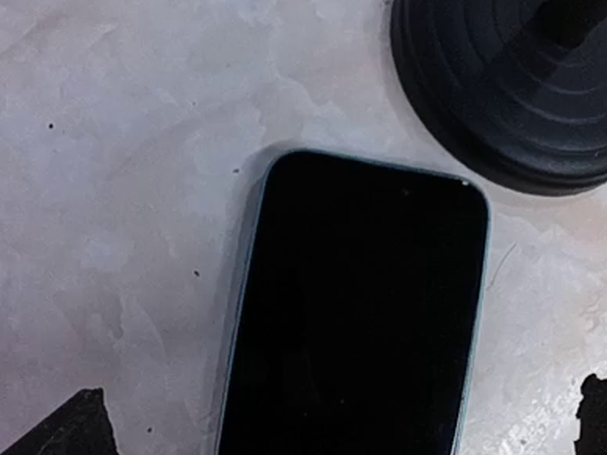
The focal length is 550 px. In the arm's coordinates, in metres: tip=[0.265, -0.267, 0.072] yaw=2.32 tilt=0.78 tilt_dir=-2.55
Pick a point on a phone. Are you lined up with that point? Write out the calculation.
Phone: pixel (349, 366)
Going straight down, the gripper lands at: (316, 387)
Offset right in the image ≈ 0.010 m
Offset up in the image ≈ 0.006 m
Image right, in the arm's axes = (cos(yaw), sin(yaw)) = (cos(2.32), sin(2.32)) = (-0.681, 0.732)
Image up, in the arm's axes = (-sin(yaw), cos(yaw)) = (-0.732, -0.681)
Move = offset right * image right + offset up * image up = 0.010 * (-0.681, 0.732) + 0.006 * (-0.732, -0.681) = (-0.011, 0.003) m
Target = tip + move = (0.265, -0.267) + (-0.011, 0.003) = (0.254, -0.264) m
Distance to move = sqrt((-0.011)^2 + 0.003^2) = 0.011 m
Lined up (within 0.02 m)? 0.011 < 0.02, so yes
